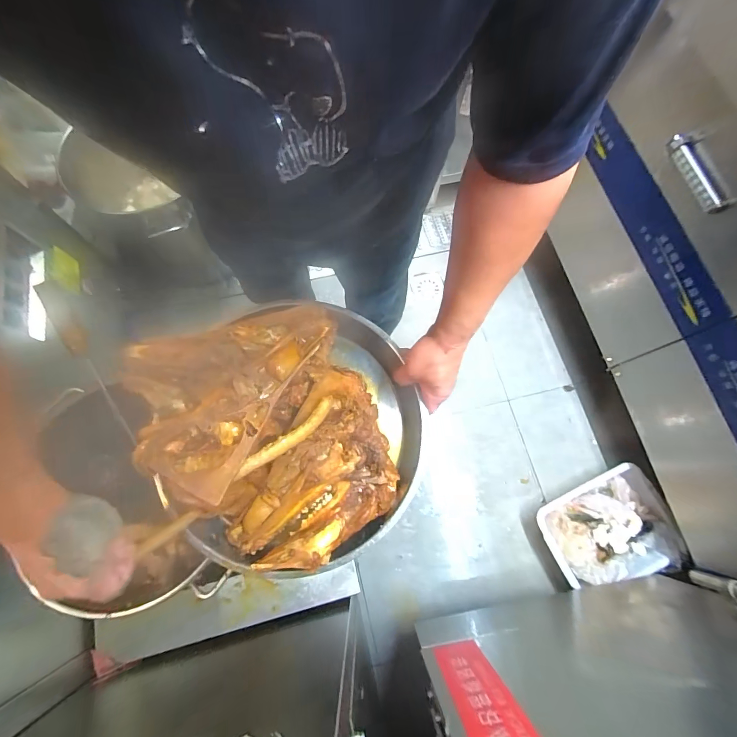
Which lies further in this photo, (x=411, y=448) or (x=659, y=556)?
(x=659, y=556)

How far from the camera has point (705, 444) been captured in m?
0.743

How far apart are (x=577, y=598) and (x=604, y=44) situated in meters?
1.036

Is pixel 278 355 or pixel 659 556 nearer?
pixel 278 355

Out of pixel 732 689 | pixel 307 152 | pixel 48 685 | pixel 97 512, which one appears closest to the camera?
pixel 307 152

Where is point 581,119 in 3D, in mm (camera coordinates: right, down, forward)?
(152, -177, 248)

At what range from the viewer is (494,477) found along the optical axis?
1059 millimetres

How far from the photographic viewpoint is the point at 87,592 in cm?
30.2

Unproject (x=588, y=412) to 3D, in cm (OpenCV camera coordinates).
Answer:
(70.9, 14.1, 112.4)

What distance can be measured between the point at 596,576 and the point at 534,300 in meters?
0.856

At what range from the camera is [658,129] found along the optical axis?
2.461ft

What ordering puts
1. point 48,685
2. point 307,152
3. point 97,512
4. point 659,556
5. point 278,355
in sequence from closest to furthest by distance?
point 307,152, point 97,512, point 278,355, point 48,685, point 659,556

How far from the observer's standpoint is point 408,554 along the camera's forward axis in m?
0.971

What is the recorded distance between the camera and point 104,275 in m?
1.034

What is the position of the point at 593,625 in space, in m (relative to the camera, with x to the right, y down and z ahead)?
(0.496, 0.565, 0.769)

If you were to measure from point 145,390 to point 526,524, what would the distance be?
3.337 ft

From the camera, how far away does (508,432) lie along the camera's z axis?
110.2 centimetres

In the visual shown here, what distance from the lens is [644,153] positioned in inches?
30.94

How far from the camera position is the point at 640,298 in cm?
85.6

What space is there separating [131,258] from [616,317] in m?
1.423

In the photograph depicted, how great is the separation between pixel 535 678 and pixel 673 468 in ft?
1.900

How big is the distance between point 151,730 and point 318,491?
668 millimetres

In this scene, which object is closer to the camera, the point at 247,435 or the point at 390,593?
the point at 247,435
